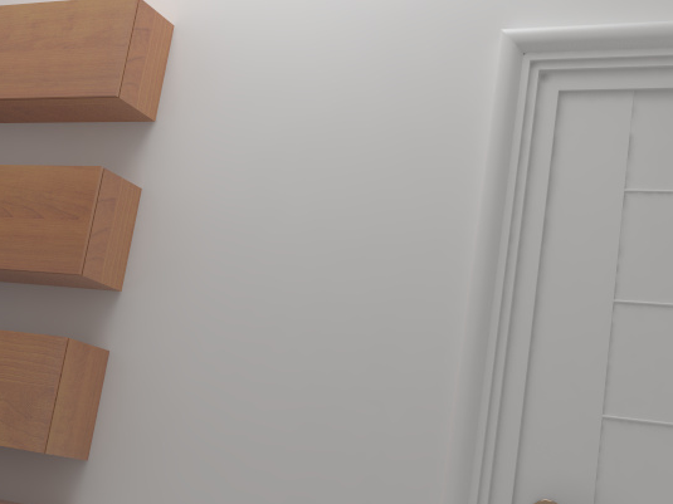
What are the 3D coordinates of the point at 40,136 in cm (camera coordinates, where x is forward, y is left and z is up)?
(273, 73, 29)

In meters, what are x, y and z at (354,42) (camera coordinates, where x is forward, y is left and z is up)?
(2.43, -0.04, 0.46)

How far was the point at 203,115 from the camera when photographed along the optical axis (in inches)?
100

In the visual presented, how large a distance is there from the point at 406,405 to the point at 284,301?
351mm

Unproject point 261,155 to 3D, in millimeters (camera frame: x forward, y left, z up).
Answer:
(2446, 166, 213)

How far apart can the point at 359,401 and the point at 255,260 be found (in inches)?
15.5

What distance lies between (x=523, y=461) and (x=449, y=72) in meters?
0.80

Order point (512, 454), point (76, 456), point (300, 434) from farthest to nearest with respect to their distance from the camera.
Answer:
point (76, 456) → point (300, 434) → point (512, 454)

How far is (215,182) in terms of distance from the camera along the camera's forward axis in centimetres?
248

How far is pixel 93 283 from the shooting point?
2452 mm

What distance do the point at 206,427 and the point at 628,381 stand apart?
857 mm

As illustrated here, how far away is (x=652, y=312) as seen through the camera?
202cm

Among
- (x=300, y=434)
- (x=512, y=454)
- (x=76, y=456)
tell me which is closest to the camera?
(x=512, y=454)

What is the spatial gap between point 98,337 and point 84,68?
613mm

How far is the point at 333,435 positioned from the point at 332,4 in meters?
0.95

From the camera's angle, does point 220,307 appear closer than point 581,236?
No

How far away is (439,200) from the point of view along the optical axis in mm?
2246

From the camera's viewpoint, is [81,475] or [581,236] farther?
[81,475]

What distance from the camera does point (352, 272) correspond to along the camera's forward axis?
7.49ft

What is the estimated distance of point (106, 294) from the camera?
252cm

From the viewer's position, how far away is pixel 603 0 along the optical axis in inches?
87.3

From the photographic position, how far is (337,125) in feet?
7.83
